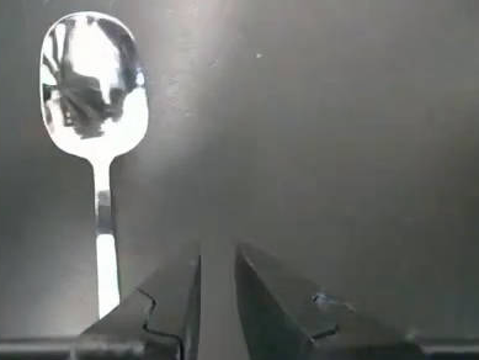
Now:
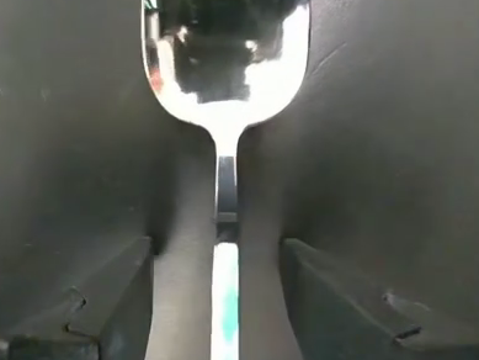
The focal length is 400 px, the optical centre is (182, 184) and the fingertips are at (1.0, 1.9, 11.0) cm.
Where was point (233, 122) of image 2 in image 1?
[104, 153]
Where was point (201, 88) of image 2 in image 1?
[81, 129]
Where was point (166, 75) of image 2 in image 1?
[58, 127]
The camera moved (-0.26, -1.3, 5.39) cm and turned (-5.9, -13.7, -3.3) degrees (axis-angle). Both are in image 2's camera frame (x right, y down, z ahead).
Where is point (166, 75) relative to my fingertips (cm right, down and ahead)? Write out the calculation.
In image 1: (58, 127)
Lens distortion: small
Corrected for the turn = (58, 127) rotated by (5.9, 13.7, 3.3) degrees = (160, 83)
Parallax in y = 83 - 75 = 8 px, too small to triangulate
Depth by eye ~ 9.3 cm
Right of the camera = (x - centre x) * depth / focal length = (166 - 182) * 9.3 / 400 = -0.4 cm
Down from the camera = (y - centre y) * depth / focal length = (75 - 184) * 9.3 / 400 = -2.5 cm
Offset = (right, down, depth) - fingertips = (-0.4, -2.5, 9.3) - (1.0, 1.9, 11.0) = (-1.4, -4.4, -1.7) cm
If I closed now, would that point be between the fingertips? no
